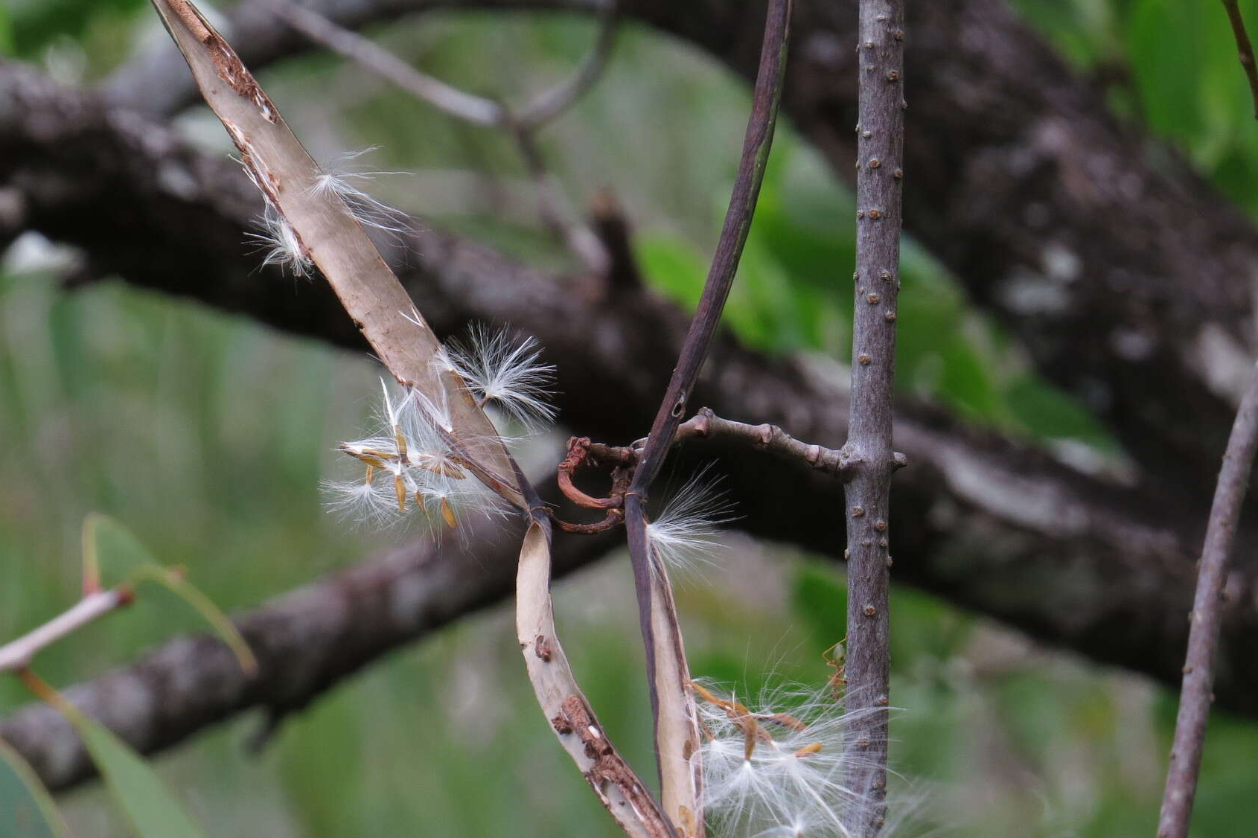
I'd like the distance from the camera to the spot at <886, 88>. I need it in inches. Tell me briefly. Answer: Estimated at 9 inches.
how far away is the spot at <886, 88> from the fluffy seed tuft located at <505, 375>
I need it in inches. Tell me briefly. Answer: 3 inches
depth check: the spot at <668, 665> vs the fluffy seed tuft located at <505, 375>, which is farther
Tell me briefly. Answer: The more distant is the fluffy seed tuft located at <505, 375>.
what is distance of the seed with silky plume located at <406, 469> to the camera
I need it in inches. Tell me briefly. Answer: Around 9 inches.
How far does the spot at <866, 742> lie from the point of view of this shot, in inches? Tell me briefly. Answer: 9 inches or so.
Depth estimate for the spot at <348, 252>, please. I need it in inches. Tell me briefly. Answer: 9 inches.
